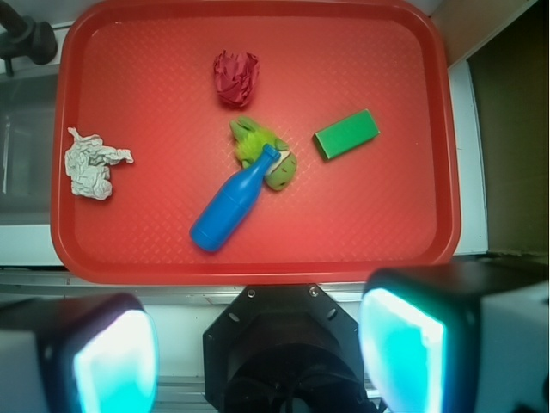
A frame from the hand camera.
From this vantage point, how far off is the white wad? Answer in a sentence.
Its depth is about 265 millimeters.

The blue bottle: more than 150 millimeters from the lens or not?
Yes.

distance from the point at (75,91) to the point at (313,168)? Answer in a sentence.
That's roughly 257 millimeters.

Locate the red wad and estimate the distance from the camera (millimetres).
(235,77), 253 millimeters

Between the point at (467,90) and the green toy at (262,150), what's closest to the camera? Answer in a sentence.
The green toy at (262,150) is the nearer one.

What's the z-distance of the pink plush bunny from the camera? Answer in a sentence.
No pink plush bunny in view, so I can't say.

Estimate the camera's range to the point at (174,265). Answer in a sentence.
Its depth is about 276 millimeters.

